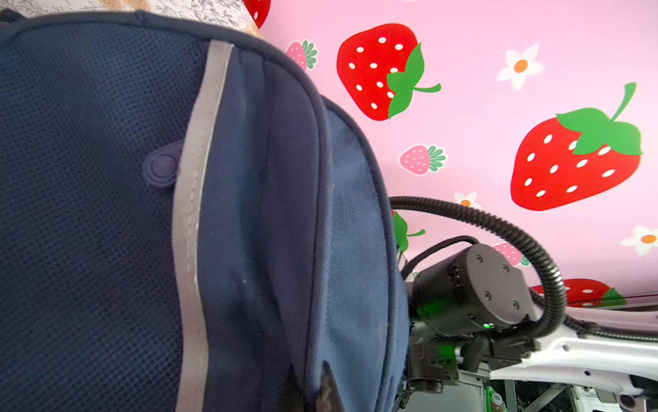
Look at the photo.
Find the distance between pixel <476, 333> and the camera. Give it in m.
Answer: 0.227 metres
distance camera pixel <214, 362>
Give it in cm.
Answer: 8.8 centimetres
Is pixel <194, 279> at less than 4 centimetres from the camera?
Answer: No
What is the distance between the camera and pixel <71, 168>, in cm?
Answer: 8.7 centimetres
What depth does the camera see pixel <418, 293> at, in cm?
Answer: 23.0 centimetres
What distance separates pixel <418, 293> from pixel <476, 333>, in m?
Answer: 0.058 metres
